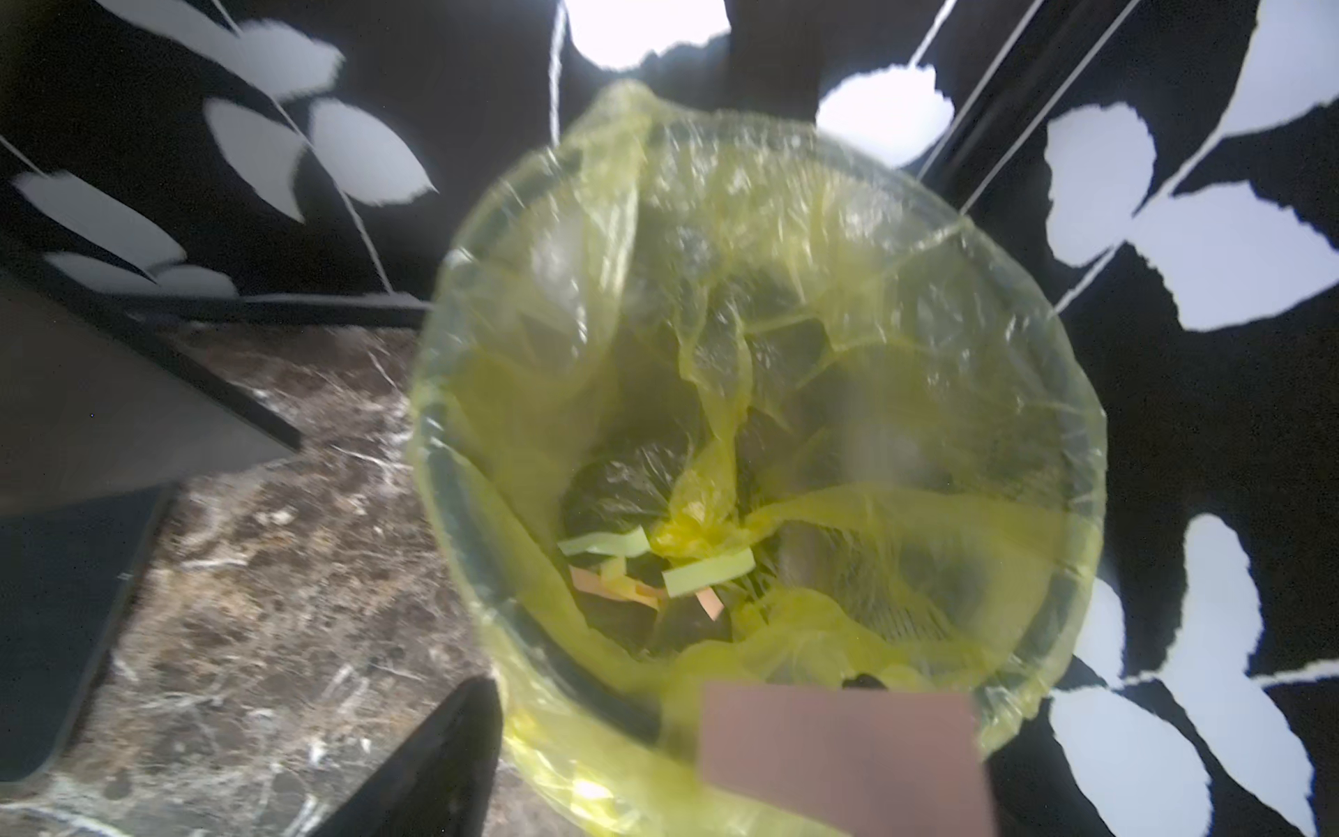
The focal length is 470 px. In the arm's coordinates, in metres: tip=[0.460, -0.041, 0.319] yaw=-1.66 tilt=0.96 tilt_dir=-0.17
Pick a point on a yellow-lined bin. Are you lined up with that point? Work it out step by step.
Yellow-lined bin: at (1014, 347)
Going straight down, the gripper lands at: (618, 696)
Gap right in the picture ≈ 0.142 m
Gap up in the picture ≈ 0.115 m
Picture right, in the arm's axes = (cos(yaw), sin(yaw)) = (cos(-1.66), sin(-1.66)) = (-0.089, -0.996)
Picture up, in the arm's axes = (-sin(yaw), cos(yaw)) = (0.996, -0.089)
Move = gap right · picture right + gap up · picture up = 0.142 · (-0.089, -0.996) + 0.115 · (0.996, -0.089) = (0.102, -0.152) m
New position = tip + move = (0.460, -0.041) + (0.102, -0.152) = (0.562, -0.193) m
Distance to move = √(0.102² + (-0.152)²) = 0.183 m
Lined up (within 0.02 m)? 0.183 ≥ 0.02, so no
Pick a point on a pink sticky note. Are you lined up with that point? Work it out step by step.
Pink sticky note: at (841, 754)
Going straight down, the gripper lands at: (618, 696)
Gap right in the picture ≈ 0.025 m
Gap up in the picture ≈ -0.008 m
Picture right, in the arm's axes = (cos(yaw), sin(yaw)) = (cos(-1.66), sin(-1.66)) = (-0.089, -0.996)
Picture up, in the arm's axes = (-sin(yaw), cos(yaw)) = (0.996, -0.089)
Move = gap right · picture right + gap up · picture up = 0.025 · (-0.089, -0.996) + (-0.008) · (0.996, -0.089) = (-0.010, -0.024) m
New position = tip + move = (0.460, -0.041) + (-0.010, -0.024) = (0.450, -0.065) m
Distance to move = √((-0.010)² + (-0.024)²) = 0.026 m
Lined up (within 0.02 m)? 0.026 ≥ 0.02, so no
